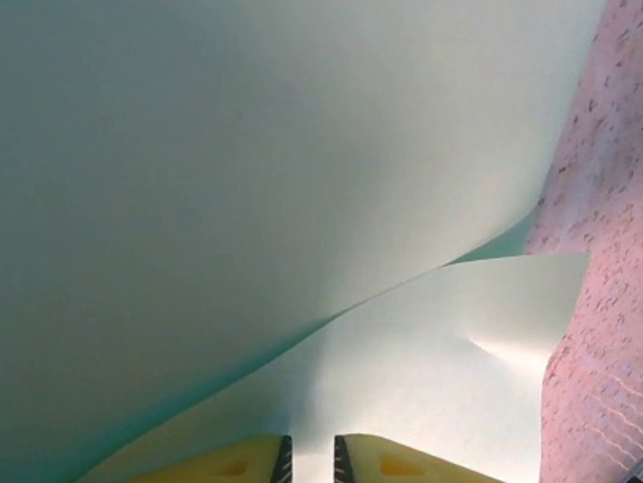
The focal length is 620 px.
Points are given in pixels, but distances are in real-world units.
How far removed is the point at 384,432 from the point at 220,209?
64 mm

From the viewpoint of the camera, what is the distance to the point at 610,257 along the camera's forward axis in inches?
6.46

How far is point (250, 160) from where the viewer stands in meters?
0.06

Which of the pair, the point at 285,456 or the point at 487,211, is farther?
the point at 487,211

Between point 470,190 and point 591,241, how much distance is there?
6.5cm

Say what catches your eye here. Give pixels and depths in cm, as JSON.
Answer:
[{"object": "sheet", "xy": [191, 91], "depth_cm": 5.4}]

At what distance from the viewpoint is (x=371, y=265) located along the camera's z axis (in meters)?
0.09

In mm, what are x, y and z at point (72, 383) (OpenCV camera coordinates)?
(-25, 14, 61)

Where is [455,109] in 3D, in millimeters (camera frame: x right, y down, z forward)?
(18, -18, 83)

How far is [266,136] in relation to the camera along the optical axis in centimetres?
6.3

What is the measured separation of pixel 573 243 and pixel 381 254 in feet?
0.23

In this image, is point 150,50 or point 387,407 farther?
point 387,407

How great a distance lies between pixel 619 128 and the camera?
0.411 feet

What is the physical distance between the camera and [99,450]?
0.07 metres

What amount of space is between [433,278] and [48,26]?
7.1 cm

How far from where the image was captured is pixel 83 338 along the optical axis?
59mm

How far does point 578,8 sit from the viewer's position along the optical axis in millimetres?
92

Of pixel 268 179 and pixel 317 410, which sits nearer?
pixel 268 179
